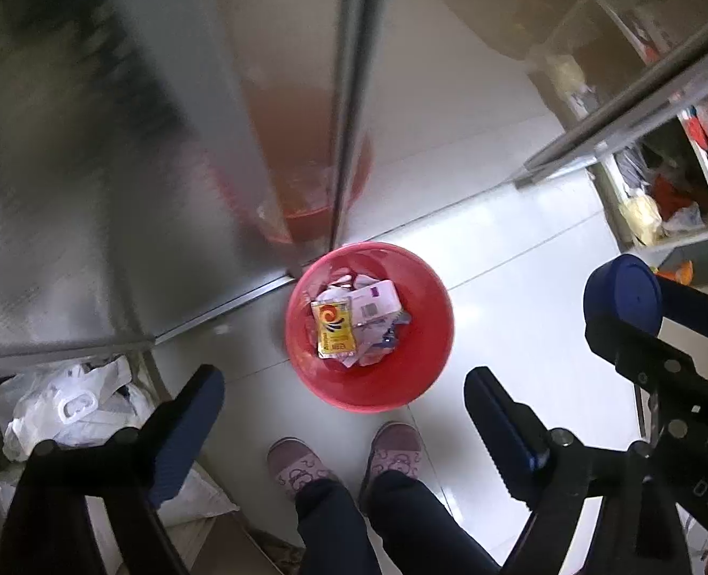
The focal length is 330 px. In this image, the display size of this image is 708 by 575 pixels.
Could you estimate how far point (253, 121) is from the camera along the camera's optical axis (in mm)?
121

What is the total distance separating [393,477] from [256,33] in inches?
25.14

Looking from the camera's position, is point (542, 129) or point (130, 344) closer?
point (542, 129)

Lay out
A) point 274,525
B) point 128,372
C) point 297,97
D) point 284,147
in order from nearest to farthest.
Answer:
point 297,97, point 284,147, point 128,372, point 274,525

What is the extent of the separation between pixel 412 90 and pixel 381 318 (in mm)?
410

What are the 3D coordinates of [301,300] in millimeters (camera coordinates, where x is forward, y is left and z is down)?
(419, 69, 17)

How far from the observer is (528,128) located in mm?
298

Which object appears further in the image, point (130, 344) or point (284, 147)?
point (130, 344)

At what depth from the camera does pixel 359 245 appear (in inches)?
15.61

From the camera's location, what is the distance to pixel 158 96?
0.243 feet

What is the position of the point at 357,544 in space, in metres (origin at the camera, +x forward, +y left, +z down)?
(0.358, -0.010, 0.367)

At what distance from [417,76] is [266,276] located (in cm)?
37.9

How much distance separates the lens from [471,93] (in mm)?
174

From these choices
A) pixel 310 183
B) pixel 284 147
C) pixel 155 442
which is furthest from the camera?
pixel 310 183

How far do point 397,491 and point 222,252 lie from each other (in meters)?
0.492

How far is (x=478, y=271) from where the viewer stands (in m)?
0.649

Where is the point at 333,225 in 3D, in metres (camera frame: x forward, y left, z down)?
(0.377, 0.024, -0.072)

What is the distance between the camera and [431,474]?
1.973 feet

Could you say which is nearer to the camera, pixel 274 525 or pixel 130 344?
pixel 130 344

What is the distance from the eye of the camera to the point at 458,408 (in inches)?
24.37

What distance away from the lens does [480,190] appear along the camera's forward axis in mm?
596

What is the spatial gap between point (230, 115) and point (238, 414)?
594mm

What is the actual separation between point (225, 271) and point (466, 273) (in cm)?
48.5
